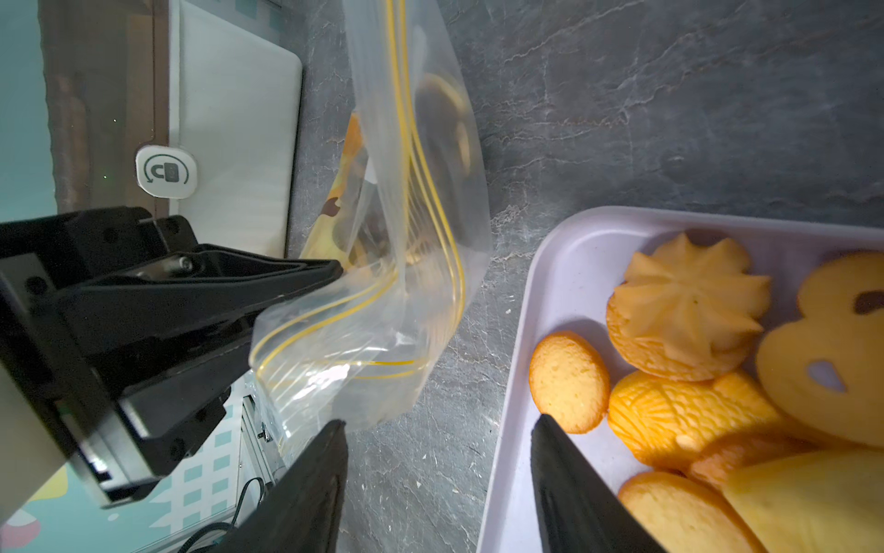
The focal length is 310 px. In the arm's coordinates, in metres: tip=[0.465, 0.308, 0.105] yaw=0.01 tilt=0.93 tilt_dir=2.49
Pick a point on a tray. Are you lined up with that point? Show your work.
Tray: at (584, 254)
Where the gripper would land, going straight down: (550, 389)
Gap right in the image ≈ 0.014 m
Gap up in the image ≈ 0.060 m
Image right, in the arm's axes = (cos(yaw), sin(yaw)) = (cos(0.01), sin(0.01)) = (1.000, 0.010)
Image up, in the arm's axes = (-sin(yaw), cos(yaw)) = (-0.010, 1.000)
Move = gap right × image right + gap up × image up = 0.014 × (1.000, 0.010) + 0.060 × (-0.010, 1.000) = (0.013, 0.060) m
New position = tip + move = (0.465, 0.308) + (0.013, 0.060) = (0.478, 0.368) m
Distance to move = √(0.013² + 0.060²) = 0.061 m
Lined up (within 0.02 m)? 0.061 ≥ 0.02, so no
